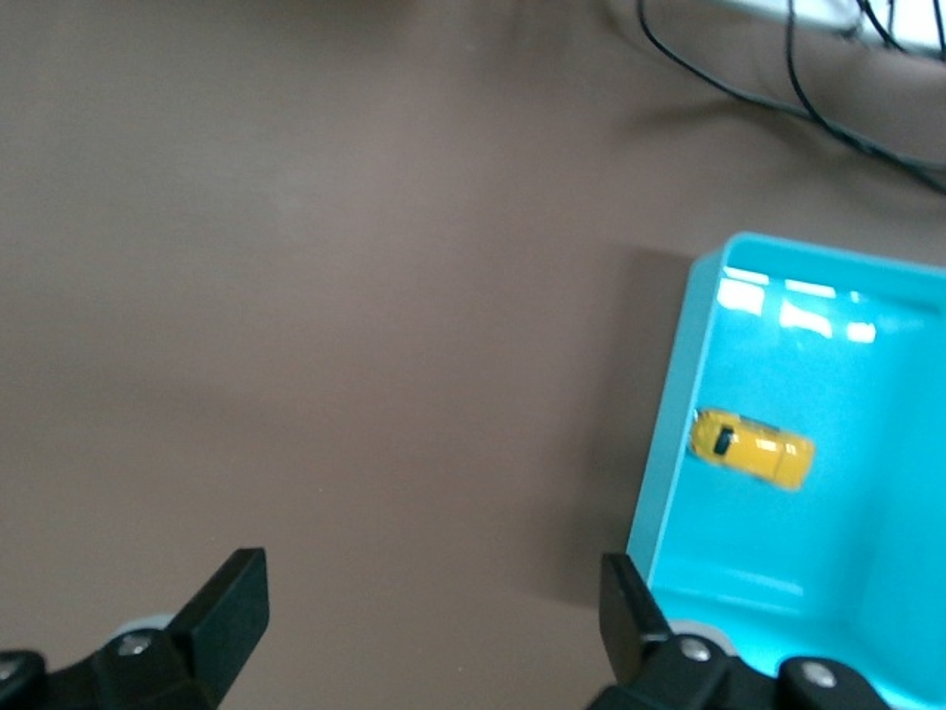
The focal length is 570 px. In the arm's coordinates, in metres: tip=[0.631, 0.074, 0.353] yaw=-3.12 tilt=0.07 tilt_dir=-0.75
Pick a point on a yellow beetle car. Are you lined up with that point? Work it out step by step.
Yellow beetle car: pixel (736, 443)
Where the gripper would land: (481, 397)
Gap right in the image ≈ 0.213 m
Gap up in the image ≈ -0.035 m
Image right, in the arm's axes = (cos(yaw), sin(yaw)) = (cos(-3.12), sin(-3.12)) = (-1.000, -0.022)
Image up, in the arm's axes = (-sin(yaw), cos(yaw)) = (0.022, -1.000)
Move = gap right * image right + gap up * image up = 0.213 * (-1.000, -0.022) + (-0.035) * (0.022, -1.000) = (-0.214, 0.030) m
Goal = tip + move = (0.631, 0.074) + (-0.214, 0.030) = (0.417, 0.104) m
Length of the move = sqrt((-0.214)^2 + 0.030^2) = 0.216 m
Lined up (within 0.02 m)? 0.216 >= 0.02, so no
